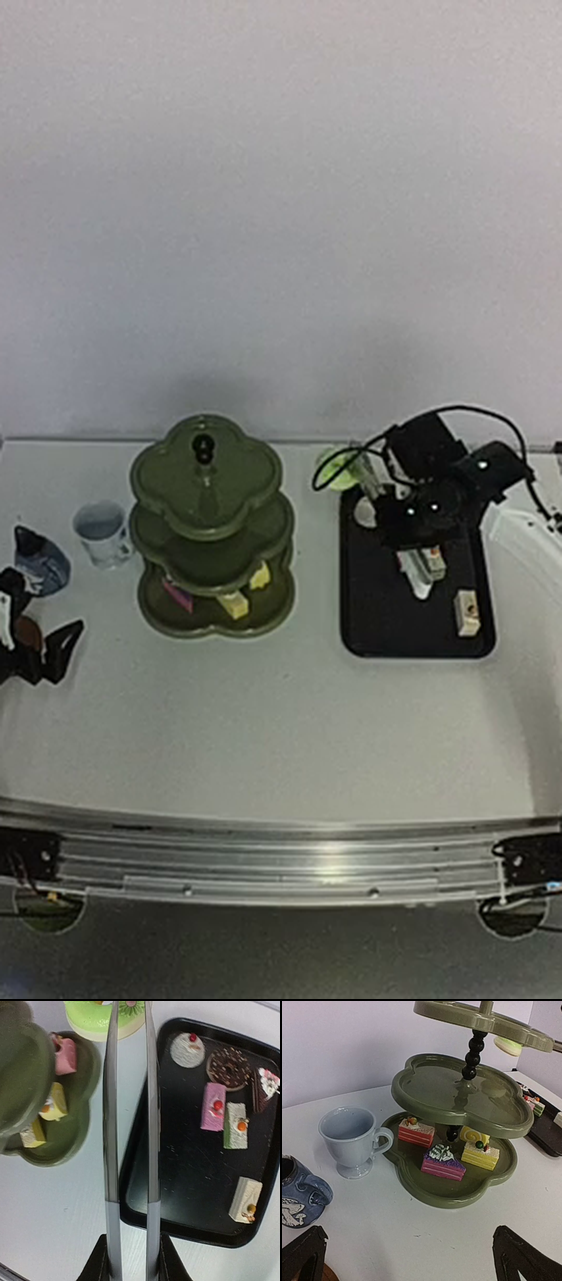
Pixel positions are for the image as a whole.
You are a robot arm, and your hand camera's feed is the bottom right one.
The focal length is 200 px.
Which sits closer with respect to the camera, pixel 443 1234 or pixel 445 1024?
pixel 443 1234

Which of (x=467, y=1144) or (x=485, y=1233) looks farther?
(x=467, y=1144)

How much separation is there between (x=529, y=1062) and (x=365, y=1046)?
0.753 meters

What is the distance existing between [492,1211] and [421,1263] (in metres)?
0.140

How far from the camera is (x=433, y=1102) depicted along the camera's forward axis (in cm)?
25.8

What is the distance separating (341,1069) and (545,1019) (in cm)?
85.9

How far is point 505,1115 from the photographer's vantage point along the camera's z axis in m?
0.261

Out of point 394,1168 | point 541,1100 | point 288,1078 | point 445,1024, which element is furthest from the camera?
point 541,1100

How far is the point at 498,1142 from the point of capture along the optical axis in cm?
41.3

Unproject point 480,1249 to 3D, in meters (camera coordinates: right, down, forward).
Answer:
(0.084, 0.152, 0.245)

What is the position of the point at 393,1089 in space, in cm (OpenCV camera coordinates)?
(-3.8, -7.0, 26.2)

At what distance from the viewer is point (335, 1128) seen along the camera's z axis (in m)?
0.292

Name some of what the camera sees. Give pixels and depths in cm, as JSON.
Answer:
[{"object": "white cup", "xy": [349, 1141], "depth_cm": 24.7}]

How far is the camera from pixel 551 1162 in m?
0.392

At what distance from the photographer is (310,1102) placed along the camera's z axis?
1.557 feet

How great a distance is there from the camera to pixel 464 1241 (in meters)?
0.254

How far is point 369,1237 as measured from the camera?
24.3 centimetres

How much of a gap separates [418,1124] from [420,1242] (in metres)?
0.212
